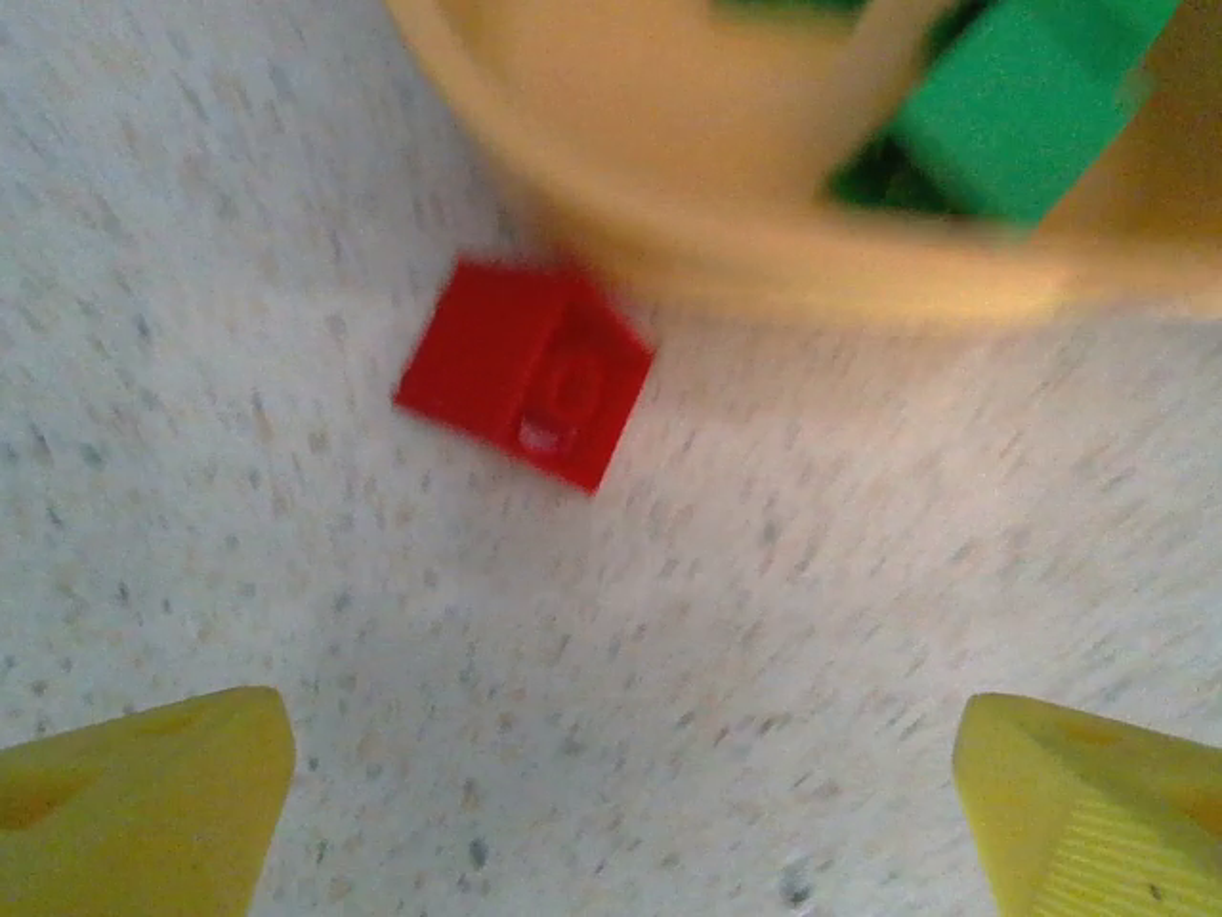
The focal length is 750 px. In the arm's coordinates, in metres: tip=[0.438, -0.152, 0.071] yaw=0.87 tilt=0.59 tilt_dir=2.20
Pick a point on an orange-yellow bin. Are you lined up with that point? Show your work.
Orange-yellow bin: at (726, 213)
Where the gripper would land: (579, 658)
Offset right in the image: about 0.010 m
Offset up in the image: about 0.061 m
Image right, in the arm's axes = (cos(yaw), sin(yaw)) = (cos(0.87), sin(0.87)) = (0.645, 0.764)
Image up, in the arm's axes = (-sin(yaw), cos(yaw)) = (-0.764, 0.645)
Move = offset right * image right + offset up * image up = 0.010 * (0.645, 0.764) + 0.061 * (-0.764, 0.645) = (-0.040, 0.047) m
Target = tip + move = (0.438, -0.152) + (-0.040, 0.047) = (0.398, -0.105) m
Distance to move = sqrt((-0.040)^2 + 0.047^2) = 0.062 m
Lined up (within 0.02 m)? 0.062 >= 0.02, so no
